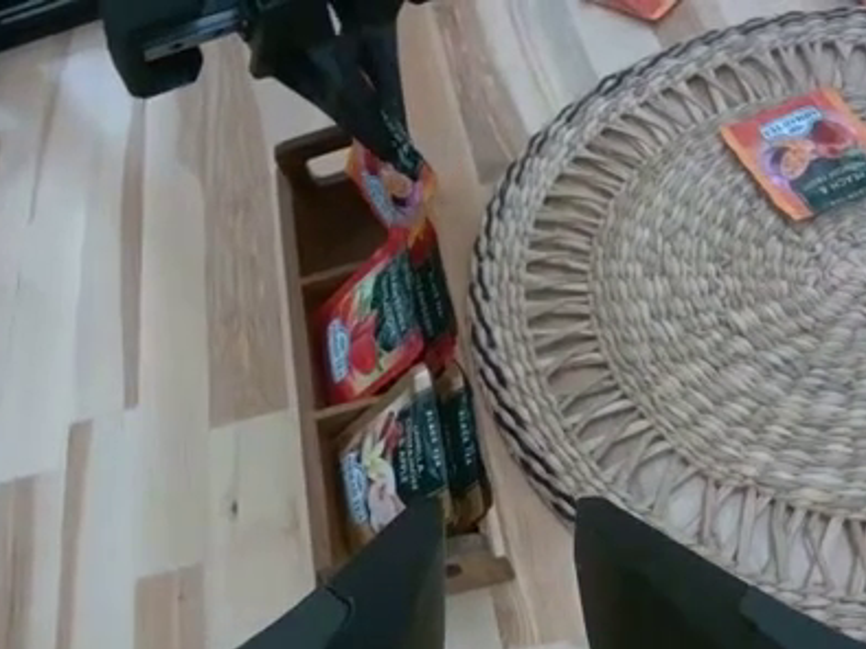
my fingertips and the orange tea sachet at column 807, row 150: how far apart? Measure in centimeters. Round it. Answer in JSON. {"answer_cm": 36}
